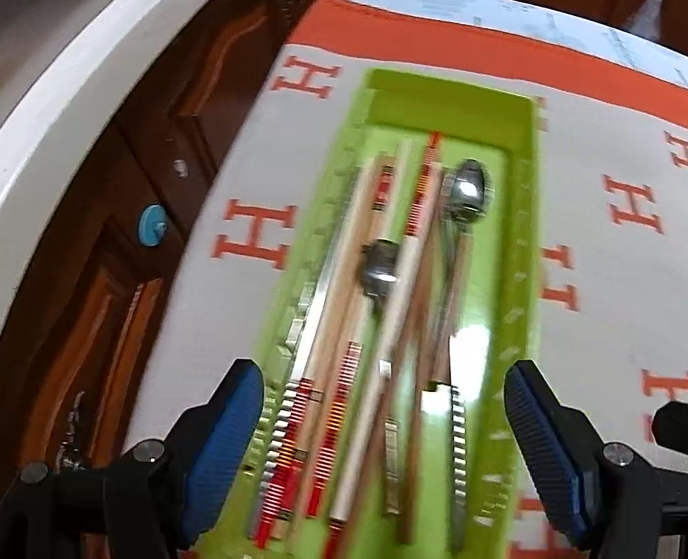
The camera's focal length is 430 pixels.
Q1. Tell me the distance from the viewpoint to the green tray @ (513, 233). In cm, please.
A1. 23.2 cm

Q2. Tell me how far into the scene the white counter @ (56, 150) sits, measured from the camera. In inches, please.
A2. 7.7 in

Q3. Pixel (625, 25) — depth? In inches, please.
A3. 29.8 in

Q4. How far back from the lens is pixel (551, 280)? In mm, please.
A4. 238 mm

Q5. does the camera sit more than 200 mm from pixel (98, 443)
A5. Yes

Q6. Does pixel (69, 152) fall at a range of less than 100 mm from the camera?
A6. No

